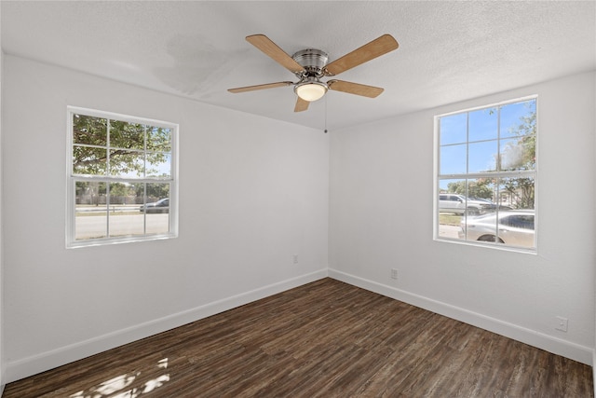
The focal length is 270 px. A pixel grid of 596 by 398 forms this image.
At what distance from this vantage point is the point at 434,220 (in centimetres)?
342

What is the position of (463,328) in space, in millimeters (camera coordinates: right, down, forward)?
(1834, 1436, 2990)

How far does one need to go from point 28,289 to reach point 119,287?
65 cm

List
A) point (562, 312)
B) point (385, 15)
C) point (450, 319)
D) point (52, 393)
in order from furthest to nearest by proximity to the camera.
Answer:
point (450, 319), point (562, 312), point (52, 393), point (385, 15)

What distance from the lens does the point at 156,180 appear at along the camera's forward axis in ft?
9.61

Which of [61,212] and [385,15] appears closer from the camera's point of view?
[385,15]

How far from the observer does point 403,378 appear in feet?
7.24

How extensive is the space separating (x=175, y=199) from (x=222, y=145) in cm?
86

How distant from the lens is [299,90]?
2023 mm

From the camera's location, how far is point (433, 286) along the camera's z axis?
11.2 ft

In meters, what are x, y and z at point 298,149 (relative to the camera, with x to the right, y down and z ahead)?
(0.01, -0.78, 4.24)

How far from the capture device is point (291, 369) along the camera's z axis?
91.0 inches

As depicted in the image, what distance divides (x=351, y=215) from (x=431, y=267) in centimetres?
139

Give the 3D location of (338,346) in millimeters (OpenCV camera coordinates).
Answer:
(398, 1446, 2648)

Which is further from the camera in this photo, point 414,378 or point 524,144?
point 524,144

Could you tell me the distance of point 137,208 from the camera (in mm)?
2828

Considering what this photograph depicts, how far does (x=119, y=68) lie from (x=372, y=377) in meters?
3.38

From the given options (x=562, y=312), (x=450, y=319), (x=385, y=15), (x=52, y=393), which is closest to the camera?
(x=385, y=15)

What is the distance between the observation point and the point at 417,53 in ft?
6.76

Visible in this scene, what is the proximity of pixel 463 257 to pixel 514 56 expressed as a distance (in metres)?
2.11

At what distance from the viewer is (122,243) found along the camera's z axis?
2658 millimetres

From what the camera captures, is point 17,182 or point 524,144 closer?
point 17,182

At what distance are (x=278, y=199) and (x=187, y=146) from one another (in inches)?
58.1
